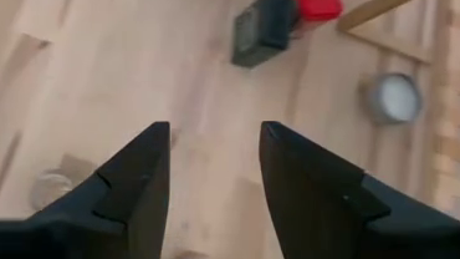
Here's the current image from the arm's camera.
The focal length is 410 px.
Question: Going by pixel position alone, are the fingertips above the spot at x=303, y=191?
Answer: yes

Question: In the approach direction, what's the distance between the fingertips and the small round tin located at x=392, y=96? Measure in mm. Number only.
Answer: 332

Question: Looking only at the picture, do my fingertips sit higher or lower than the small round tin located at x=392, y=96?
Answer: lower

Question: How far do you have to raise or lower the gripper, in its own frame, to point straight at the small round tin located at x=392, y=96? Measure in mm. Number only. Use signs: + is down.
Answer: 131

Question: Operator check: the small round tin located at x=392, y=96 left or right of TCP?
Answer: right

